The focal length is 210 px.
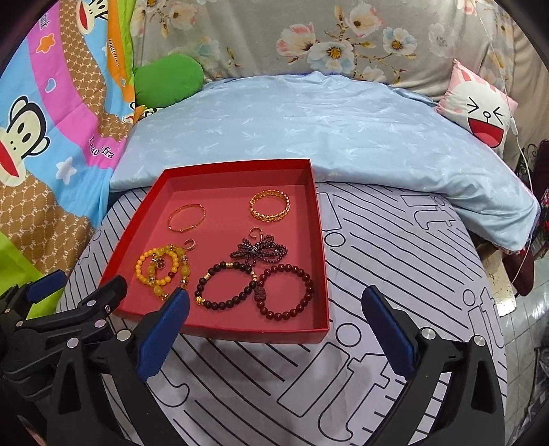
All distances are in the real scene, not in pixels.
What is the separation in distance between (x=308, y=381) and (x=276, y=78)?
1.001 m

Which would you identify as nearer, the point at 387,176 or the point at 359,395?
the point at 359,395

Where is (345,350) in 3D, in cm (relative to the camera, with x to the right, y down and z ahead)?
(6.5, 11.1, 16.9)

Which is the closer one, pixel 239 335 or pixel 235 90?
pixel 239 335

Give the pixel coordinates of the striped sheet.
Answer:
[395, 261]

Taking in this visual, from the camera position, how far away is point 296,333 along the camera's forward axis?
0.143 meters

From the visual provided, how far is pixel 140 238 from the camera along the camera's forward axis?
0.830 feet

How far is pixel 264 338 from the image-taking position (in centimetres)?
16.1

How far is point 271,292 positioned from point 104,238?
0.307m

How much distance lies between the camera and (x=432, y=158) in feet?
1.098

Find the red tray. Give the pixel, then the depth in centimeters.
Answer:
(319, 335), 14.8 centimeters

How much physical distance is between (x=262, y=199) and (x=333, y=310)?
188 millimetres

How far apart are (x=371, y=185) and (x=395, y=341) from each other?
0.985 feet

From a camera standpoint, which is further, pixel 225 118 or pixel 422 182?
pixel 225 118

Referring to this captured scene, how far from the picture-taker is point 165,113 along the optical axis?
612 mm

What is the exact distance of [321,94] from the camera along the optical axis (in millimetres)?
618

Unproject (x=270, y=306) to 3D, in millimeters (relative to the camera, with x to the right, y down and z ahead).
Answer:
(-5, 75, 204)

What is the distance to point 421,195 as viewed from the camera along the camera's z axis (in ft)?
1.010

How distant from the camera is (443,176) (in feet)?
0.953
